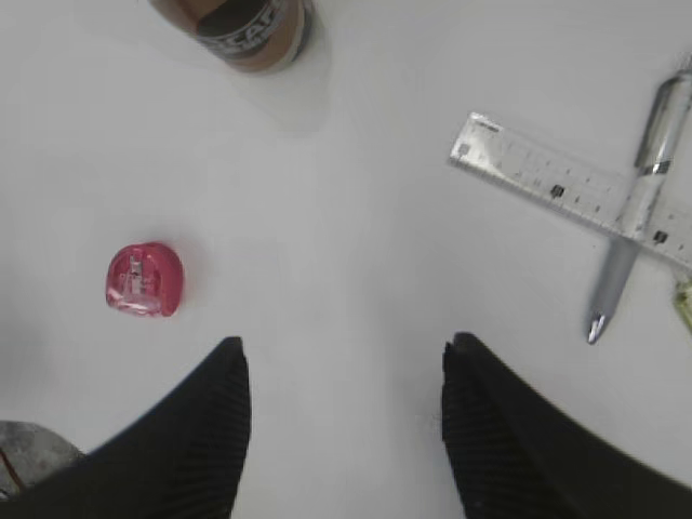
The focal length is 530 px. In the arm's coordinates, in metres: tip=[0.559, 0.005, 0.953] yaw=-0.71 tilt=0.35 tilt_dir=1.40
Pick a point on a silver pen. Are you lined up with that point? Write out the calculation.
Silver pen: at (637, 207)
Where the gripper would land: (394, 248)
Offset right in the picture: about 0.115 m
Offset up in the picture: about 0.023 m
Picture right, in the arm's axes = (cos(yaw), sin(yaw)) = (cos(-0.71), sin(-0.71)) = (0.758, -0.652)
Picture up, in the arm's axes = (-sin(yaw), cos(yaw)) = (0.652, 0.758)
Move = offset right * picture right + offset up * picture up = 0.115 * (0.758, -0.652) + 0.023 * (0.652, 0.758) = (0.102, -0.058) m
Goal = tip + move = (0.559, 0.005) + (0.102, -0.058) = (0.661, -0.053) m
Distance to move = sqrt(0.102^2 + (-0.058)^2) = 0.117 m
Lined up (within 0.02 m)? 0.117 >= 0.02, so no
